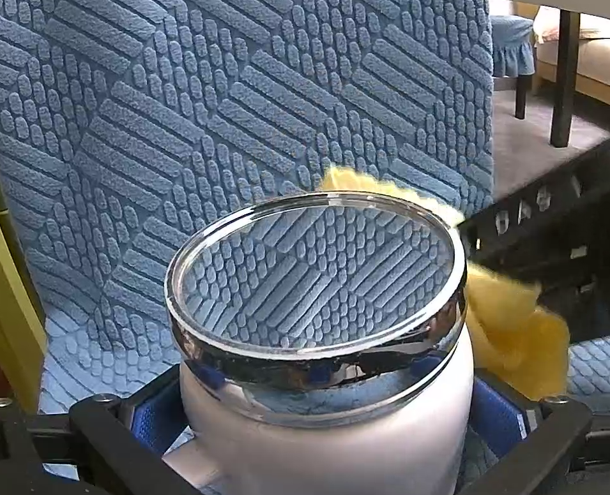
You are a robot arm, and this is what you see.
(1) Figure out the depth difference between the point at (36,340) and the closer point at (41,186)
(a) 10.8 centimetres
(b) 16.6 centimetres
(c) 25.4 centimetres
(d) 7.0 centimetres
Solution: b
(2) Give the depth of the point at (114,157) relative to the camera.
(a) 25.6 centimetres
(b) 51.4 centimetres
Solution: a
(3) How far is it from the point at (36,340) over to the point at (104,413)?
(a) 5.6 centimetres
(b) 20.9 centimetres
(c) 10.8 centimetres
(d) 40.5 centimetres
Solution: d
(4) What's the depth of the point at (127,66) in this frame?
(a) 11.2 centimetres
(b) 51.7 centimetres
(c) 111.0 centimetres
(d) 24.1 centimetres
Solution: d
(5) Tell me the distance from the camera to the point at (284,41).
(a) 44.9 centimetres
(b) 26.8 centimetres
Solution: b
